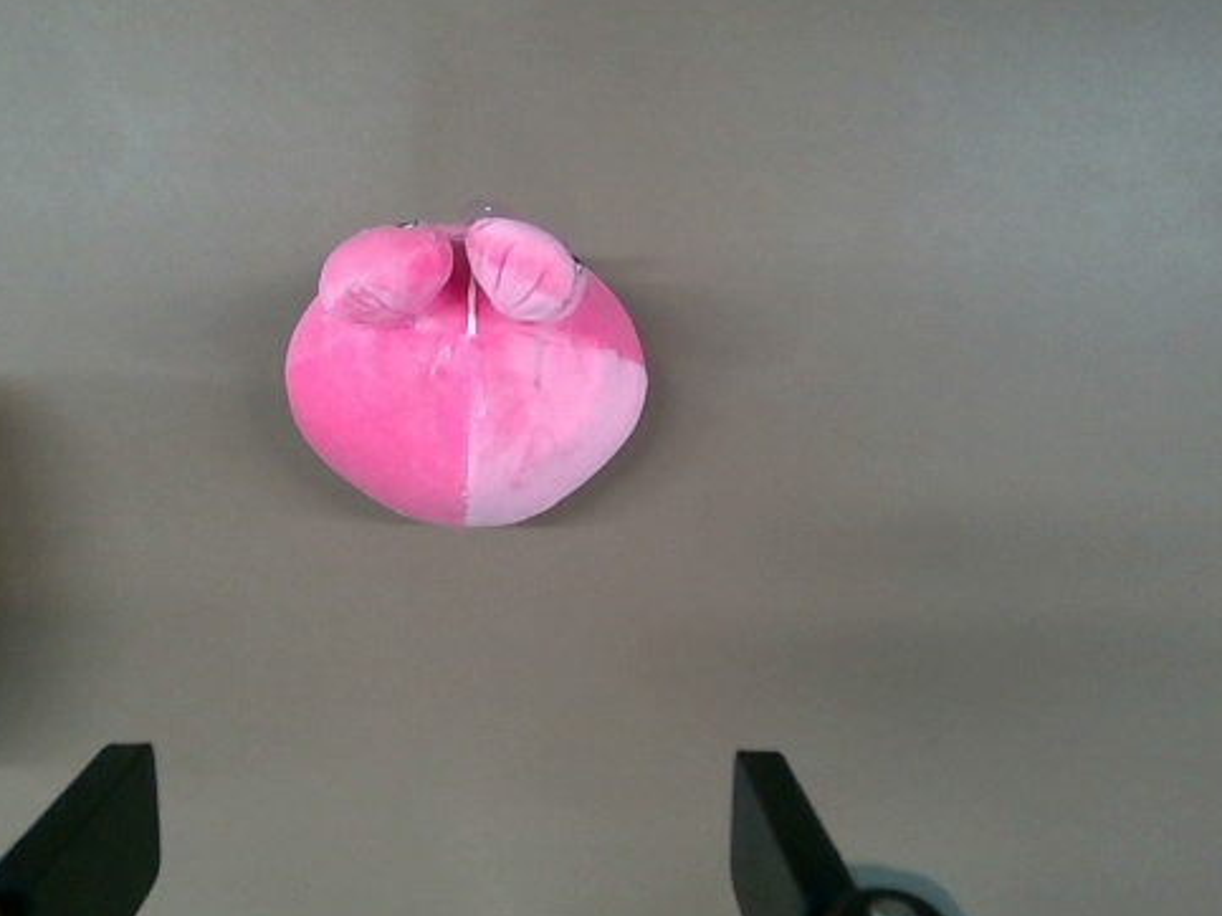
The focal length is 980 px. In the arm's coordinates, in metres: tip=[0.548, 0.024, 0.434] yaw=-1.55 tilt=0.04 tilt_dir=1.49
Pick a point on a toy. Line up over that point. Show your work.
Toy: pixel (471, 378)
Going straight down, the gripper lands at: (516, 468)
Error right in the image: about -0.020 m
Error up in the image: about 0.045 m
Image right, in the arm's axes = (cos(yaw), sin(yaw)) = (cos(-1.55), sin(-1.55)) = (0.021, -1.000)
Image up, in the arm's axes = (-sin(yaw), cos(yaw)) = (1.000, 0.021)
Move = error right * image right + error up * image up = -0.020 * (0.021, -1.000) + 0.045 * (1.000, 0.021) = (0.045, 0.021) m
New position = tip + move = (0.548, 0.024) + (0.045, 0.021) = (0.593, 0.045) m
Length of the move = sqrt(0.045^2 + 0.021^2) = 0.050 m
Already lined up (within 0.02 m)? 0.050 >= 0.02, so no
